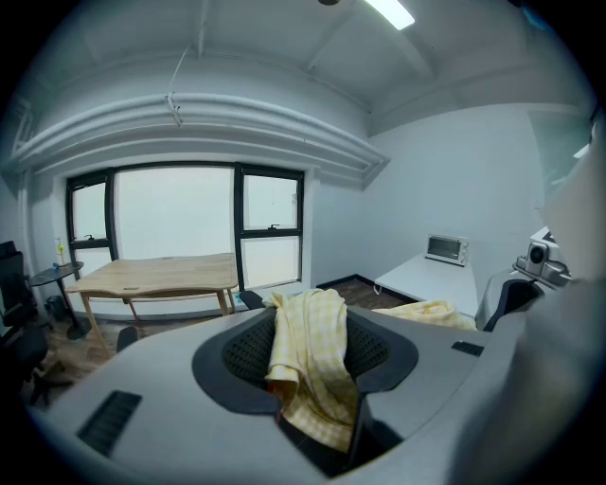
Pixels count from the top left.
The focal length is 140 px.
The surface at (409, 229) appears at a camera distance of 6 feet.
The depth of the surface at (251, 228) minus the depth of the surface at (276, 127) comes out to 2 feet.
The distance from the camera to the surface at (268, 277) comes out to 7 feet.
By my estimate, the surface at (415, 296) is 2 feet from the camera.
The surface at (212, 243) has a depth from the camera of 6 feet.
